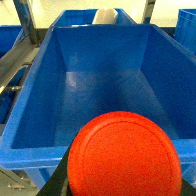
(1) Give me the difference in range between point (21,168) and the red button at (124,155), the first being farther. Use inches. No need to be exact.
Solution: 5
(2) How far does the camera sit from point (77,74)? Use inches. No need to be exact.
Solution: 25
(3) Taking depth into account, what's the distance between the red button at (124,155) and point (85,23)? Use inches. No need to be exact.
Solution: 40
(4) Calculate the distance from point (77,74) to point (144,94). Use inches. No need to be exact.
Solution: 10
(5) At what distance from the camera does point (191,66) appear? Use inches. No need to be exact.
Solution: 14
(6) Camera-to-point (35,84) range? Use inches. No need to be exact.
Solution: 12
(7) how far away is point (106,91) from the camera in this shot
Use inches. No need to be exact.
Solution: 22
